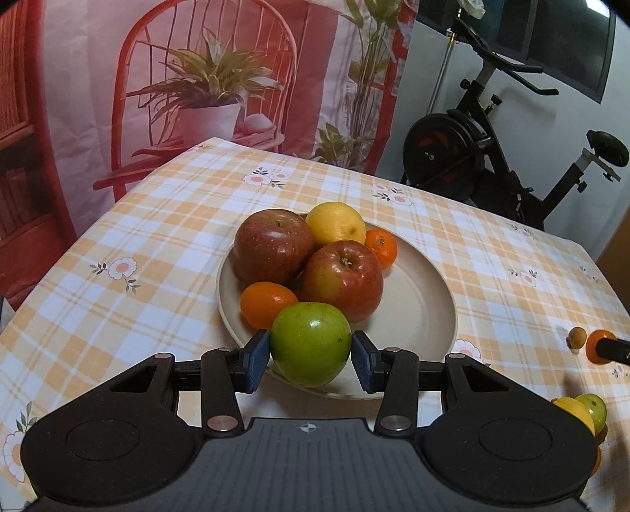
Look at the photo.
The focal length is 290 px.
point [250, 280] or point [321, 120] nearer to camera Answer: Point [250, 280].
What distance separates point [81, 191] from the camera? Answer: ~401mm.
Straight-line distance, point [241, 26] to point [250, 280]? Answer: ~527mm.
